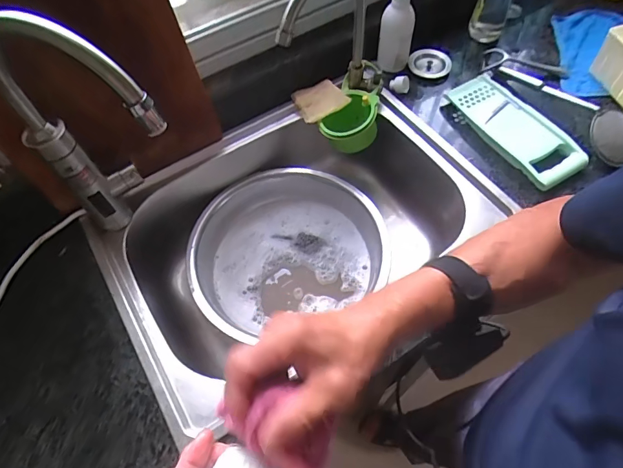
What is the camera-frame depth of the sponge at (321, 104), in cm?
77.4
